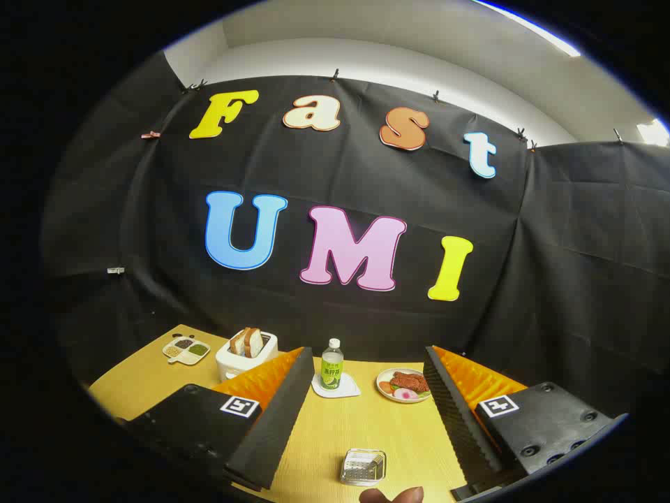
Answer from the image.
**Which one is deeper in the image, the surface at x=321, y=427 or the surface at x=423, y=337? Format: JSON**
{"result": "surface at x=423, y=337"}

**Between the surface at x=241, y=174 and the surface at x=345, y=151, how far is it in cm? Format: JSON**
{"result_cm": 38.4}

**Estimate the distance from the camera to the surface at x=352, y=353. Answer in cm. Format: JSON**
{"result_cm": 84.1}

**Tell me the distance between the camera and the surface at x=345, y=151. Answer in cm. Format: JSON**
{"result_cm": 74.3}

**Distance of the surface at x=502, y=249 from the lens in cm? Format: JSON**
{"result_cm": 80.3}

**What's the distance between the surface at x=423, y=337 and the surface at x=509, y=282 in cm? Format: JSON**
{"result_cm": 47.4}

